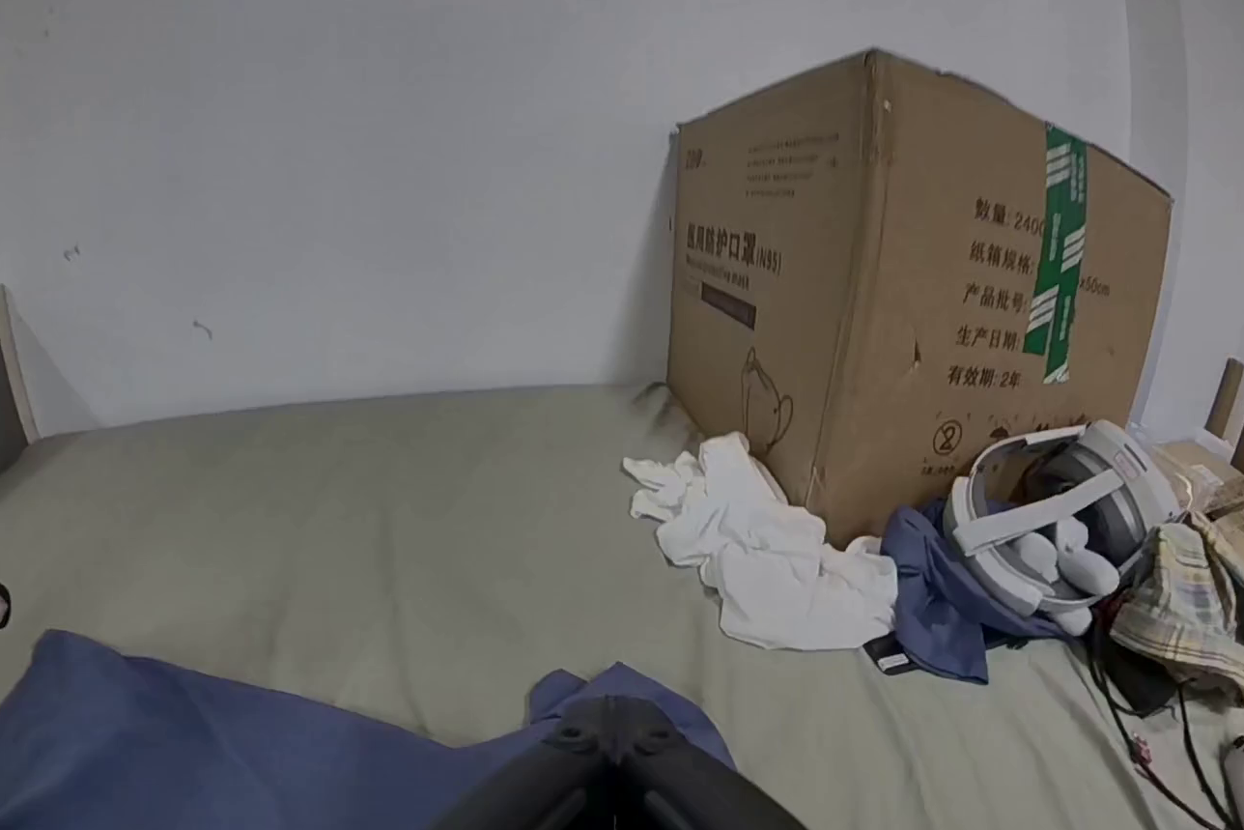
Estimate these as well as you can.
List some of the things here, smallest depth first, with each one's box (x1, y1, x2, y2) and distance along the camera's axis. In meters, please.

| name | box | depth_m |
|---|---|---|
| large cardboard box | [668, 52, 1171, 542] | 0.410 |
| white VR headset | [945, 420, 1180, 637] | 0.427 |
| blue cloth | [882, 499, 1063, 684] | 0.427 |
| white cloth | [623, 433, 897, 650] | 0.457 |

